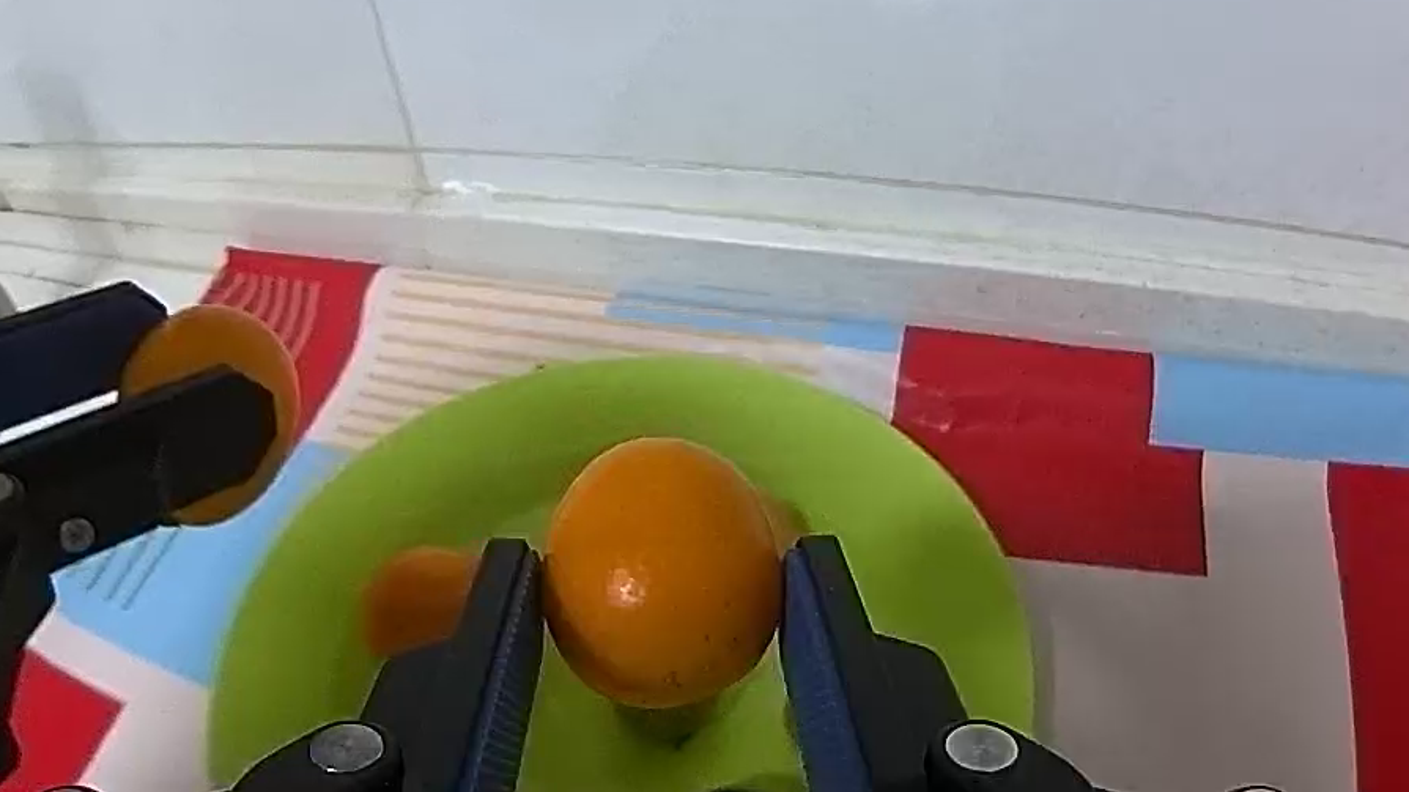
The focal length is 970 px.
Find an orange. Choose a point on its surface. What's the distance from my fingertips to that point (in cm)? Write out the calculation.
Where the fingertips would meet: at (668, 571), depth ≈ 12.9 cm
Orange: at (658, 588), depth ≈ 10.7 cm
Forward = object depth − fingertip depth = 10.7 − 12.9 = -2.2 cm
Right of the fingertips ≈ -0.1 cm
Down from the fingertips ≈ -0.4 cm
Distance = √(forward² + right² + down²) = √((-2.2)² + (-0.1)² + (-0.4)²) = 2.2 cm
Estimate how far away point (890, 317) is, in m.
0.319
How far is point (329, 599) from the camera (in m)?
0.263
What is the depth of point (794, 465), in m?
0.282
